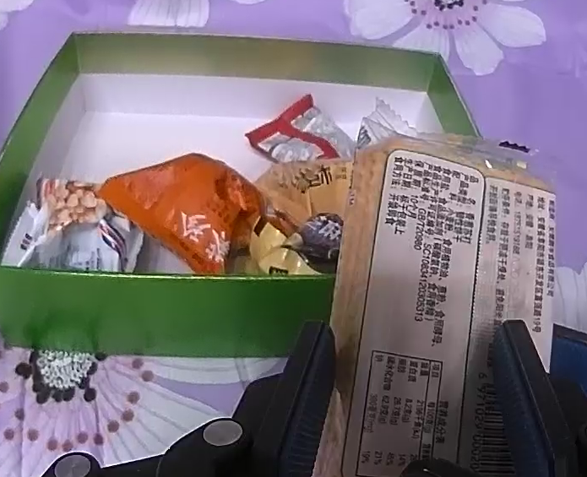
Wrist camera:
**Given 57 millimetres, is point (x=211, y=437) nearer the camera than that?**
No.

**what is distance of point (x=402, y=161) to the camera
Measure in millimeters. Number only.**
131

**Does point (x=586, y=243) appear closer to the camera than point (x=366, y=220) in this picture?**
No.

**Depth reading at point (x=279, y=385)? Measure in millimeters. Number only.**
99

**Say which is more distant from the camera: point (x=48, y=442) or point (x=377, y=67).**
point (x=377, y=67)

